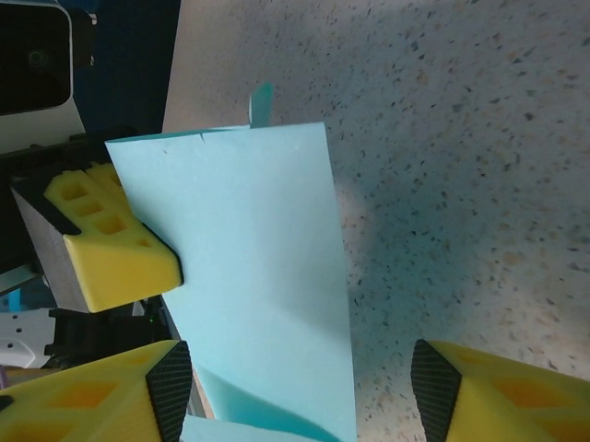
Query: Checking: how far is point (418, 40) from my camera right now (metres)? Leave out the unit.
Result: 0.154
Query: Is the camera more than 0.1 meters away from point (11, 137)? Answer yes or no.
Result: yes
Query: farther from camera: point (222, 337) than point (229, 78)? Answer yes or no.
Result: no
